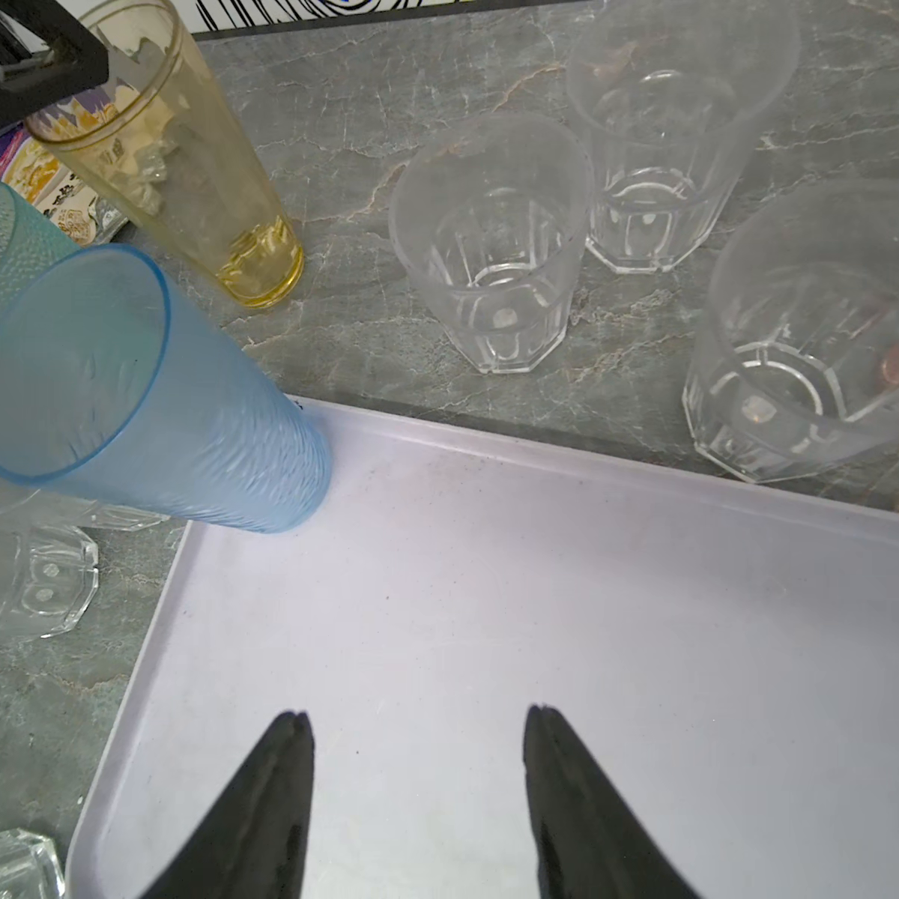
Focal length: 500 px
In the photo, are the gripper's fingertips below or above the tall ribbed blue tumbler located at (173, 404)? below
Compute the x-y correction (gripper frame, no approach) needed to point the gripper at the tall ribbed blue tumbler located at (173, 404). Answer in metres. left 0.080 m, up 0.027 m
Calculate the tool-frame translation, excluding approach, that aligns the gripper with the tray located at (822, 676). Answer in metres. right 0.160 m, down 0.077 m
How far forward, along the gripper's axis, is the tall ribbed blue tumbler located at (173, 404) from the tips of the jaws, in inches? approximately 3.5 in
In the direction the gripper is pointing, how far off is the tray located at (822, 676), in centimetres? approximately 7.9 cm
